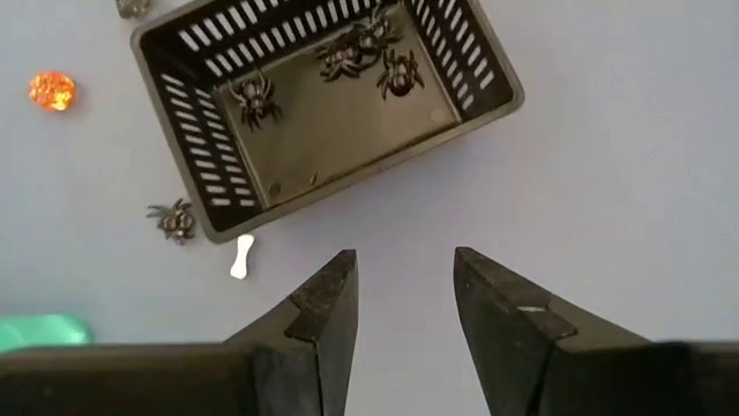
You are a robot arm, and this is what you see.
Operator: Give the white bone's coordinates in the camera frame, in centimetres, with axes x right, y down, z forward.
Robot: -7.4, 2.9, 22.0
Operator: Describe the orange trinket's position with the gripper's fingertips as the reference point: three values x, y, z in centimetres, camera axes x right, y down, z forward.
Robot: -20.6, -9.2, 12.2
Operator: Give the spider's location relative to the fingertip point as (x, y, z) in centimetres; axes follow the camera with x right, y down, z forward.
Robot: -12.6, -1.1, 11.5
